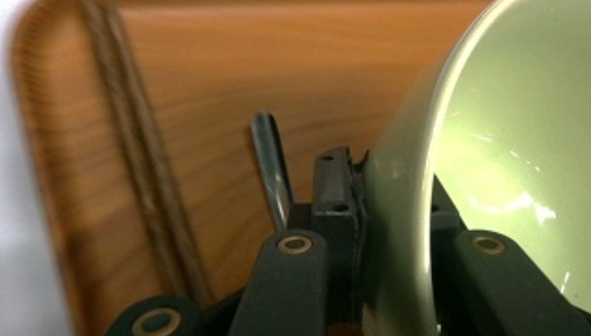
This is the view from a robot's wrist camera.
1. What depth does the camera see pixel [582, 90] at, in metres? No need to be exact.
0.14 metres
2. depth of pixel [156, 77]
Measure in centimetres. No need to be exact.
15 centimetres
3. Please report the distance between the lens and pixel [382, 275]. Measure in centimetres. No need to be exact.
8 centimetres
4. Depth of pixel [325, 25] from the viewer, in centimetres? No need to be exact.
18 centimetres
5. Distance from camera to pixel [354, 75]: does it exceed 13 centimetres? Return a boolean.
True
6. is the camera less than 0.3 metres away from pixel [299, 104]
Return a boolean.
True
